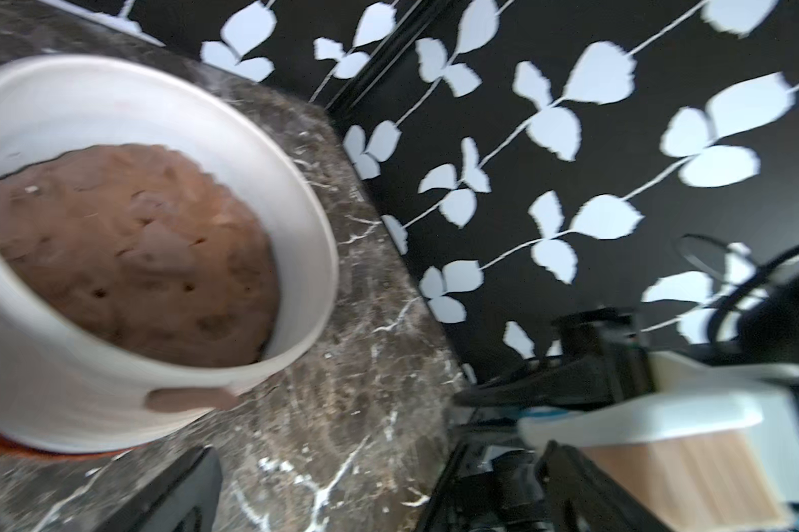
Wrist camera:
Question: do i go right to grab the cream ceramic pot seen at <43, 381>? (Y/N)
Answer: N.

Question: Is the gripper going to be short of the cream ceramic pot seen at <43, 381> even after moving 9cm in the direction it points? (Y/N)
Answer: N.

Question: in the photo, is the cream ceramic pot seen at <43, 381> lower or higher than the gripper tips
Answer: Higher.

